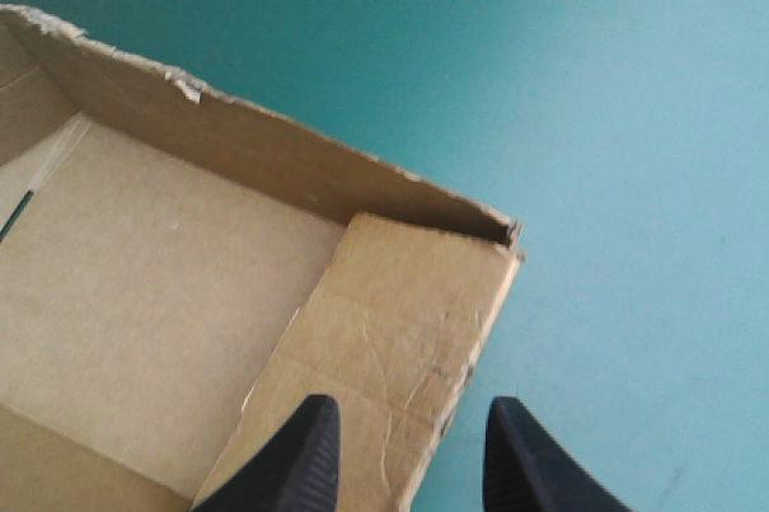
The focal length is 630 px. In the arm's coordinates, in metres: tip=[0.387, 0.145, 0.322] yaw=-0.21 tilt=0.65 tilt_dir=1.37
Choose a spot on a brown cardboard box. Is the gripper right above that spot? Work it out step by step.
Brown cardboard box: at (212, 266)
Going straight down, the gripper lands at: (409, 449)
Offset right in the image ~ -0.111 m
Offset up in the image ~ 0.101 m
Image right, in the arm's axes = (cos(yaw), sin(yaw)) = (cos(-0.21), sin(-0.21)) = (0.978, -0.208)
Image up, in the arm's axes = (-sin(yaw), cos(yaw)) = (0.208, 0.978)
Move = offset right * image right + offset up * image up = -0.111 * (0.978, -0.208) + 0.101 * (0.208, 0.978) = (-0.088, 0.122) m
New position = tip + move = (0.387, 0.145) + (-0.088, 0.122) = (0.299, 0.267) m
Length of the move = sqrt((-0.088)**2 + 0.122**2) = 0.150 m
Lined up (within 0.02 m)? 0.150 >= 0.02, so no
